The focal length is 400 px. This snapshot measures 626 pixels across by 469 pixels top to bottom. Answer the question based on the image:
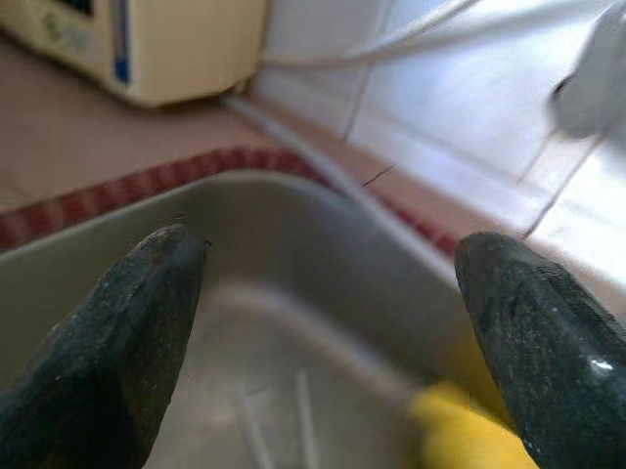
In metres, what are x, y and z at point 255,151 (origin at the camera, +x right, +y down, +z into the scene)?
(-0.047, -0.064, 0.329)

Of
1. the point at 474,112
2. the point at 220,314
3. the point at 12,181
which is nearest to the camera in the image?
the point at 12,181

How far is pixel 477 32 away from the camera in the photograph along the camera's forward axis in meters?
0.294

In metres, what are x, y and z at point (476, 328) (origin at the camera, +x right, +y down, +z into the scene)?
(0.037, 0.023, 0.087)

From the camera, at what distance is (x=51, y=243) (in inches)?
8.54

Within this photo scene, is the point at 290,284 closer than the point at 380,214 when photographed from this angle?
No

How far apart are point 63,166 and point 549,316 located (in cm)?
27.2

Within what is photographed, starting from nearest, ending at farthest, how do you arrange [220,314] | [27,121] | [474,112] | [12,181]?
1. [12,181]
2. [27,121]
3. [474,112]
4. [220,314]

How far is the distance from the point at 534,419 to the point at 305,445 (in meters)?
0.278

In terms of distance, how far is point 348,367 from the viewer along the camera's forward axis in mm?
358

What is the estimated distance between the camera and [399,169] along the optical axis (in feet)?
1.214

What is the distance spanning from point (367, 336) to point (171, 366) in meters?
0.292

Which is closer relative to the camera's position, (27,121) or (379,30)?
(27,121)

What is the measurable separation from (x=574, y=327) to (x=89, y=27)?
0.341 metres

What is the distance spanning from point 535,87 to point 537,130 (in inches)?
1.27

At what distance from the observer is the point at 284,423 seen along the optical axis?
314 mm

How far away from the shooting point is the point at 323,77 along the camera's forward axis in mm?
379

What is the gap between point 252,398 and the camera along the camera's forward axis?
32.4 cm

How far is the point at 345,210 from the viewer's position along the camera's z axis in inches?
12.34

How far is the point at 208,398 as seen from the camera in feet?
1.034

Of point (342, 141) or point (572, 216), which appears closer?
point (572, 216)

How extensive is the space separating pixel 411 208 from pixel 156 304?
27.4 centimetres

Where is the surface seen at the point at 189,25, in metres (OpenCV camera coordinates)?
(-0.091, -0.152, 0.291)
